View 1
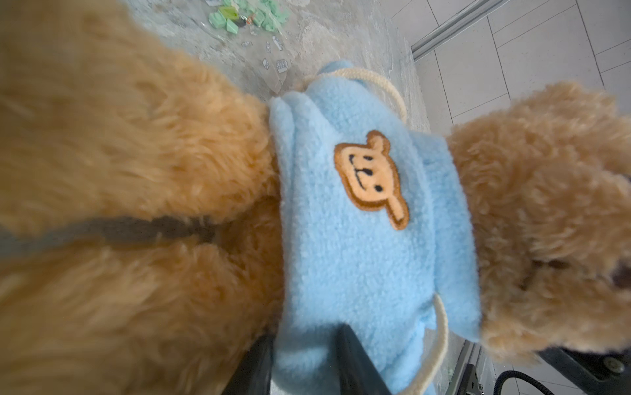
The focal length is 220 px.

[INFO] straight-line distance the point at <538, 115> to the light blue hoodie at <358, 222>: 4 inches
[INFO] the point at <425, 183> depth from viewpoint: 4 inches
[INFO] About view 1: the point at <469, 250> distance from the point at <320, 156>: 3 inches
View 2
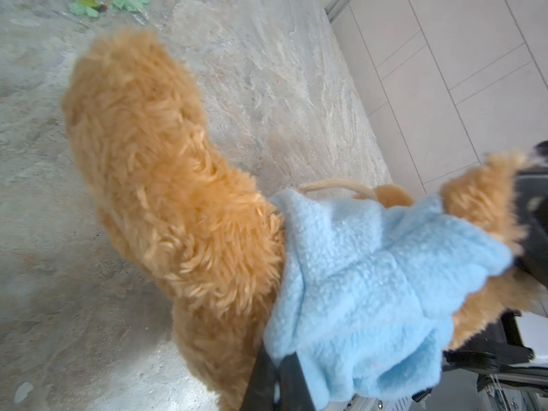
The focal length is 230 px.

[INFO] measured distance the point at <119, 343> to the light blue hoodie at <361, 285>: 7 inches
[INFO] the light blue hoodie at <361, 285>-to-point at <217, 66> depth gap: 10 inches
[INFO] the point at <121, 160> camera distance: 3 inches
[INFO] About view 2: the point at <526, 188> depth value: 4 inches
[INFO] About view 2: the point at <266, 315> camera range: 3 inches
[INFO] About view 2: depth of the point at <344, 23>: 28 inches
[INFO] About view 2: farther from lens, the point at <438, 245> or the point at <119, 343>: The point at <119, 343>
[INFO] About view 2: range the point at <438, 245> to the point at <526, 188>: 2 inches
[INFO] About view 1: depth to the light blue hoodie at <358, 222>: 3 inches
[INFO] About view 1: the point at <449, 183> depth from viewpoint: 4 inches
